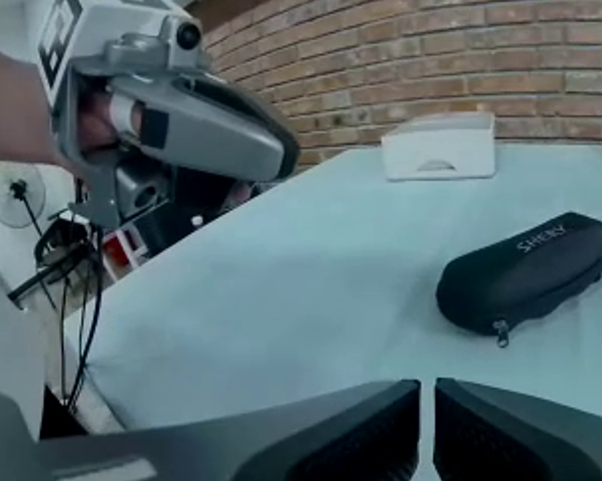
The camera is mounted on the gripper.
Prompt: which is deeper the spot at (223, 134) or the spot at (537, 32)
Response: the spot at (537, 32)

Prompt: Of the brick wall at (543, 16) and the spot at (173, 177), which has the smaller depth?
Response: the spot at (173, 177)

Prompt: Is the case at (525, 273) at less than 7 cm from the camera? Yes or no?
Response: no

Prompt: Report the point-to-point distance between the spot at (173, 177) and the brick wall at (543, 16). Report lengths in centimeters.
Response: 79.3 cm

